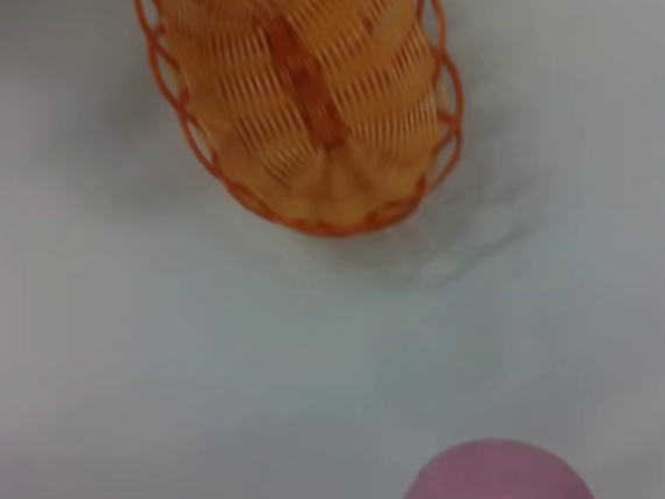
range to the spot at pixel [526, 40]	351 mm
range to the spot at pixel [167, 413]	305 mm
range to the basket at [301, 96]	326 mm
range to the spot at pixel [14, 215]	332 mm
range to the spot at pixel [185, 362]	311 mm
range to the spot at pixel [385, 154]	318 mm
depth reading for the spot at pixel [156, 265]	323 mm
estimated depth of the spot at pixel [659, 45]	348 mm
